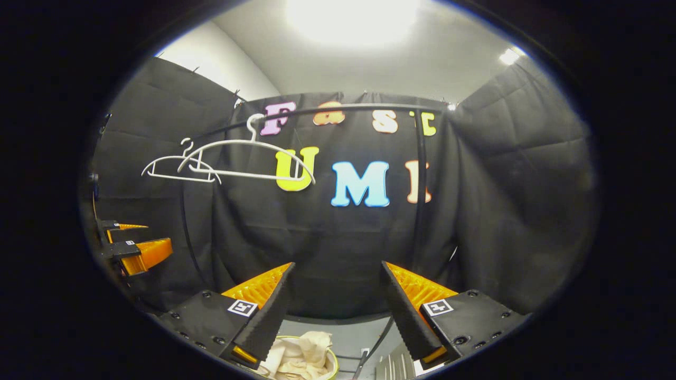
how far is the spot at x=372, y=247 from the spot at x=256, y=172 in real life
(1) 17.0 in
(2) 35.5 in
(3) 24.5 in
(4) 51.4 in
(2) 35.5 in

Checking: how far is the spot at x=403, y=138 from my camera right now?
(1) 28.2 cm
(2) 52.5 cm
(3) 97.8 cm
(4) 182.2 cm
(3) 97.8 cm

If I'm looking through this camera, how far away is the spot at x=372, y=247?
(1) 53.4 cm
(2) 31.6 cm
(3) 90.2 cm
(3) 90.2 cm

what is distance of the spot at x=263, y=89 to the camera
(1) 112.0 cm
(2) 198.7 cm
(2) 198.7 cm

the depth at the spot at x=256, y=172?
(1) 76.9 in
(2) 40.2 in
(2) 40.2 in

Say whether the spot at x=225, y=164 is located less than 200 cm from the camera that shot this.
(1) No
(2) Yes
(2) Yes

